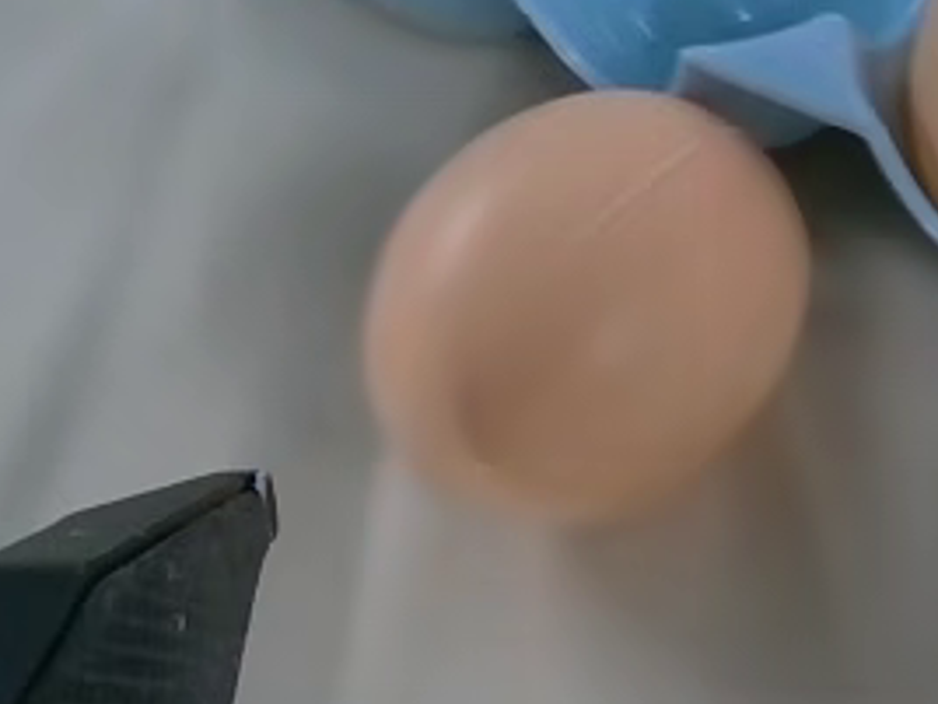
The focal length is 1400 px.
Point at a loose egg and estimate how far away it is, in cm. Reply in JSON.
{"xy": [593, 302], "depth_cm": 13.7}
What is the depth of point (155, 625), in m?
0.080
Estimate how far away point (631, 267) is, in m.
0.138
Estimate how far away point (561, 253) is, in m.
0.138
